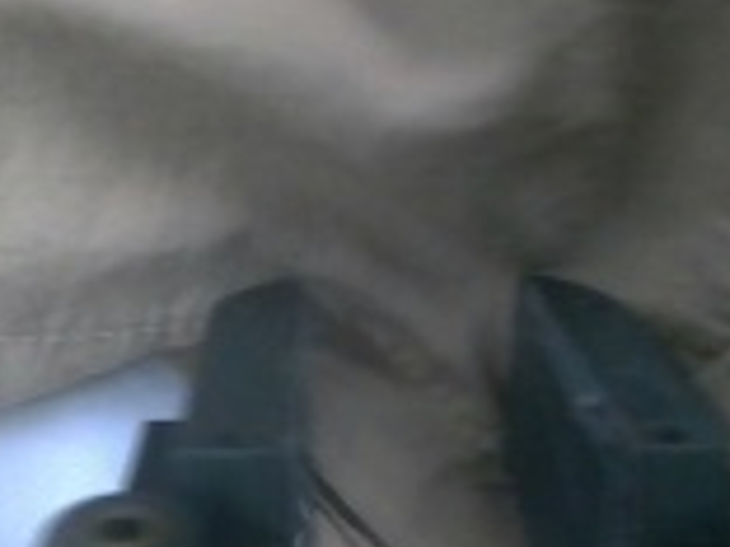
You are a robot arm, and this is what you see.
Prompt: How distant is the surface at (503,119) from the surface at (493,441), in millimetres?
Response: approximately 31mm

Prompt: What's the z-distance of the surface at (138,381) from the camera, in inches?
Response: approximately 3.9in

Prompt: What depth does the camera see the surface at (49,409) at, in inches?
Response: approximately 3.9in

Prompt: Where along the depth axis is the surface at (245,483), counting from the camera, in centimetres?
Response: approximately 7.1cm

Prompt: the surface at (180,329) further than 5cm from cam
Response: yes

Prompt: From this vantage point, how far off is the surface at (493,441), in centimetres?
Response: approximately 9.9cm

